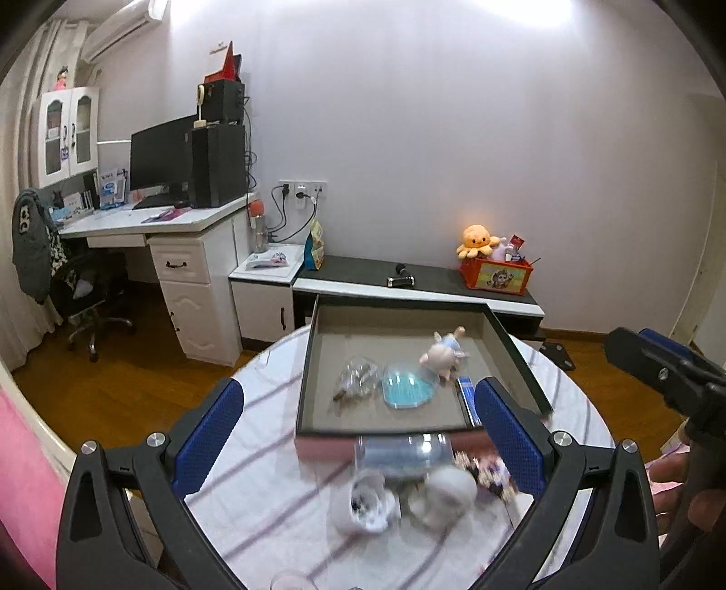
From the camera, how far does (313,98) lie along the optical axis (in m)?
1.073

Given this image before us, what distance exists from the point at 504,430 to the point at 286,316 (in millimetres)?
1211

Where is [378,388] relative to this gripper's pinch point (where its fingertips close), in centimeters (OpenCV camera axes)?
(2.8, 7.9, 21.2)

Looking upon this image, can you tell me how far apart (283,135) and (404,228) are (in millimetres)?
774

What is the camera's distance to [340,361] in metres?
0.377

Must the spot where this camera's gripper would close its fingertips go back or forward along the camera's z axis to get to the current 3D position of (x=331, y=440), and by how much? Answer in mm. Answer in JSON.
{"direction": "forward", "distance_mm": 99}

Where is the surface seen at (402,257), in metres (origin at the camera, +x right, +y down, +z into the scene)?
(0.242, -0.217, 1.447)

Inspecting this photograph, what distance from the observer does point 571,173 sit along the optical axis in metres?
1.086

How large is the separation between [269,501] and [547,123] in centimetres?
172.2

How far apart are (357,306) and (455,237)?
1.115 meters

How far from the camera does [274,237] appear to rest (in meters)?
1.432

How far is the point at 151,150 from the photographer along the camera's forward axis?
1.056 metres

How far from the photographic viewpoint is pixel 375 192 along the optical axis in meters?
1.293

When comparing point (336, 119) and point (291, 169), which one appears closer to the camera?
point (336, 119)

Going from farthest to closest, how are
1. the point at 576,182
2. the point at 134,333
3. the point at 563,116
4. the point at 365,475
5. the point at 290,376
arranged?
the point at 134,333
the point at 576,182
the point at 563,116
the point at 290,376
the point at 365,475

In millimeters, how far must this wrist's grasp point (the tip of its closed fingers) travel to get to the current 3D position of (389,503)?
154

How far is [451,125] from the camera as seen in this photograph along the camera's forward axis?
3.573ft

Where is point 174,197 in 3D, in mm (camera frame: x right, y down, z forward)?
(-954, -533, 1173)

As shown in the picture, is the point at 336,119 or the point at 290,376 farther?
the point at 336,119

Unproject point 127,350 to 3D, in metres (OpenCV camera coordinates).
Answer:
(-1.337, 0.302, 1.208)

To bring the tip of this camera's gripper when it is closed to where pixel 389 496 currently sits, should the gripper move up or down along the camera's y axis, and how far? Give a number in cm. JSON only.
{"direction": "down", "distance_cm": 13.5}

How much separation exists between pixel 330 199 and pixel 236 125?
0.604 metres

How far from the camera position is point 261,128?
3.793 feet

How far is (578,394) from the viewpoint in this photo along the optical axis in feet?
1.058

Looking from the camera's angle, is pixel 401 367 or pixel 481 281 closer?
pixel 401 367

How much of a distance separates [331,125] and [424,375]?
1.228m

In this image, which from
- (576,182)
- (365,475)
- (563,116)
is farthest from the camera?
(576,182)
